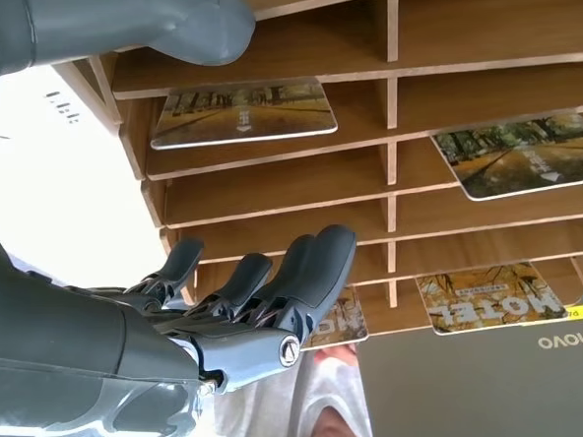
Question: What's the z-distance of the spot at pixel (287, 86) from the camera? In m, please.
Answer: approx. 0.149 m

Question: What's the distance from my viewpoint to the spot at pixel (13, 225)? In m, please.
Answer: approx. 0.324 m

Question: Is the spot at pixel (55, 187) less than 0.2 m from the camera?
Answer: no

